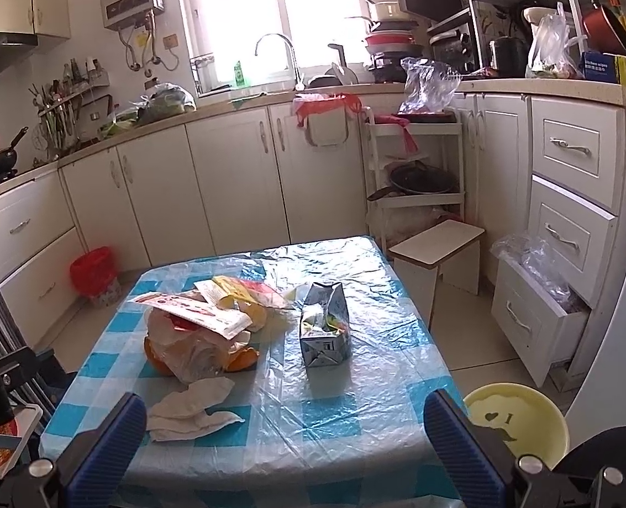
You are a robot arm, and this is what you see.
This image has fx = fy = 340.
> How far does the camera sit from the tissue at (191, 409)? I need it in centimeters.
31.4 cm
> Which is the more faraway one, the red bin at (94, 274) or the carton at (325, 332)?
The red bin
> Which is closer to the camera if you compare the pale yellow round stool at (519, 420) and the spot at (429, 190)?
The pale yellow round stool at (519, 420)
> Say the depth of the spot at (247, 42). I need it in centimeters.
171.2 cm
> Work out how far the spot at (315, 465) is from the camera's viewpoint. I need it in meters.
0.257 m
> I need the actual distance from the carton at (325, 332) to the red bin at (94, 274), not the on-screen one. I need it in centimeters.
145.4 cm
